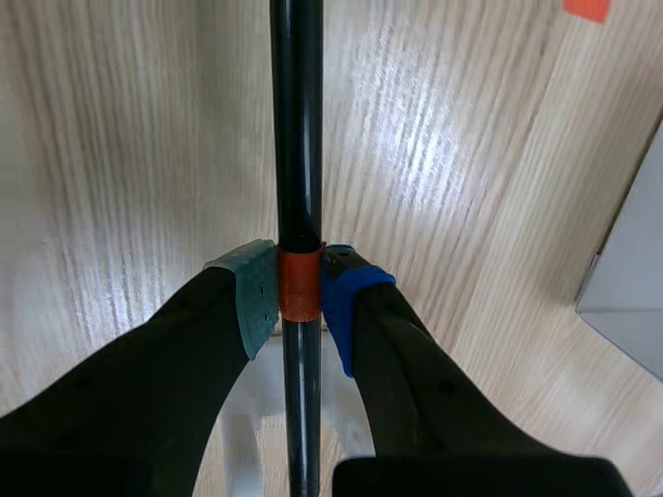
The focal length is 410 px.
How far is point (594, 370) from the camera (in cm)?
26.4
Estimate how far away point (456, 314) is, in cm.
19.7
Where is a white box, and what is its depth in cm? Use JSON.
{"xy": [632, 311], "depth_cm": 18.9}
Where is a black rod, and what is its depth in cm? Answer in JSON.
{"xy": [297, 124], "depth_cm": 9.0}
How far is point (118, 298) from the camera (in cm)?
14.3
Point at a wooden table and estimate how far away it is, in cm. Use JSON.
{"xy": [135, 155], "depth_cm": 12.1}
